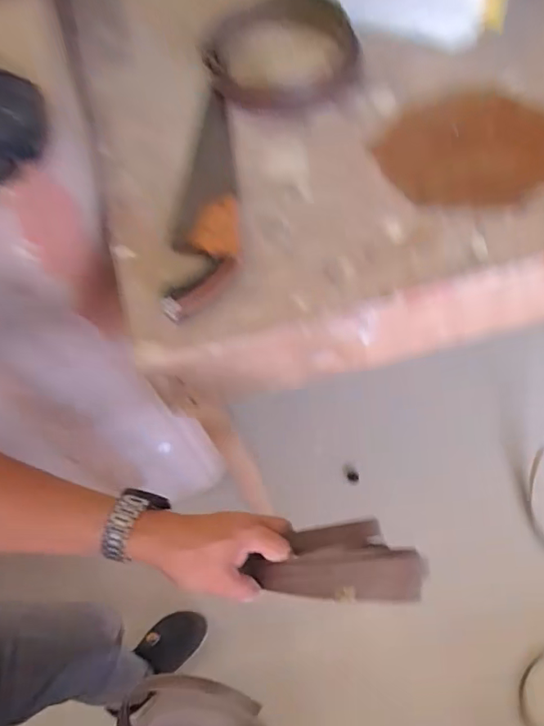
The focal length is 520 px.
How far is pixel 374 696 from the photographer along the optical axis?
976mm

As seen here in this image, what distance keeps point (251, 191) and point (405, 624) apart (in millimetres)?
919

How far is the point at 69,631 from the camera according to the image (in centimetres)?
68.4

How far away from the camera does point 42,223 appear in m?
0.664

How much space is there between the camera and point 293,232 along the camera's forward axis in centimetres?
64.1

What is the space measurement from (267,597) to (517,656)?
23.10 inches

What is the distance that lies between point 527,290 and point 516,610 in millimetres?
816

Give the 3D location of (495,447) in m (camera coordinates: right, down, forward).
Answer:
(0.512, 0.195, 1.109)

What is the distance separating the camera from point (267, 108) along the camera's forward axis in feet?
2.497

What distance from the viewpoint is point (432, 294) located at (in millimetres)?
587

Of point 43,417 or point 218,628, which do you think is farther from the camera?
point 218,628

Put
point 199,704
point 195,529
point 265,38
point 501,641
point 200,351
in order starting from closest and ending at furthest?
point 195,529 → point 200,351 → point 199,704 → point 265,38 → point 501,641

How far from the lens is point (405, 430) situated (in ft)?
3.735

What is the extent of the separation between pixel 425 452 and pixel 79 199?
0.818m

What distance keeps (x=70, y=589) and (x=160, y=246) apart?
78.2cm

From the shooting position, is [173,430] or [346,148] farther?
[173,430]

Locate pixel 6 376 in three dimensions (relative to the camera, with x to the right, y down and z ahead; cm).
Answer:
(-35.6, 3.2, 78.7)

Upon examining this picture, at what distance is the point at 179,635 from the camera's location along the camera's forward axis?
1.104 metres

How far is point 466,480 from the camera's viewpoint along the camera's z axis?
1.122m

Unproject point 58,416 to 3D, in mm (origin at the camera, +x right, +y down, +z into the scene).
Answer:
(-331, 98, 884)

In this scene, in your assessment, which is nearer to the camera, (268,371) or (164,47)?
(268,371)

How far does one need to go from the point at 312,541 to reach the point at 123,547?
16.3 cm

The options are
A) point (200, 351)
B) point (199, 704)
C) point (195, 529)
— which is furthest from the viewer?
point (199, 704)
